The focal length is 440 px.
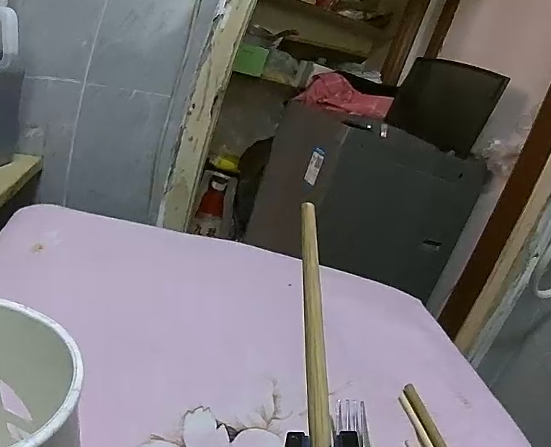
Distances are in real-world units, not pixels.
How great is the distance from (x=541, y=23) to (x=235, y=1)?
3.461 ft

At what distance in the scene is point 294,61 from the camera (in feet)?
6.066

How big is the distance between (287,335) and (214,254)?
0.430 ft

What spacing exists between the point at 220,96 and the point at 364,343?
18.32 inches

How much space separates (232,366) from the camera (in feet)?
0.979

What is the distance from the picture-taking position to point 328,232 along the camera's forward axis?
1170 millimetres

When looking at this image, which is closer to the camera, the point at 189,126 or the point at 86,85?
the point at 86,85

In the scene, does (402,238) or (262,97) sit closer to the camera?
(402,238)

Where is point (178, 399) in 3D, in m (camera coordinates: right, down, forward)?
(-0.062, 0.106, 0.254)

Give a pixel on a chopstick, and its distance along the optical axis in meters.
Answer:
(319, 423), 0.119 meters

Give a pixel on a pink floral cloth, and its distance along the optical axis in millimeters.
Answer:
[198, 308], 351 millimeters

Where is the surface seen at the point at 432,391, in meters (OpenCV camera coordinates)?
(0.133, 0.139, 0.337)

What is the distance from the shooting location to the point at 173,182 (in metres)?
0.694

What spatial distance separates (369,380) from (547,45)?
125.0cm

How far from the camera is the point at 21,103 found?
57.8 cm

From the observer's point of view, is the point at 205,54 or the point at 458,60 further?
the point at 458,60

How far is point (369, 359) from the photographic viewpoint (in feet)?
1.178

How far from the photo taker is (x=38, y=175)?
0.621 metres

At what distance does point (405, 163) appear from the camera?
1.149 metres
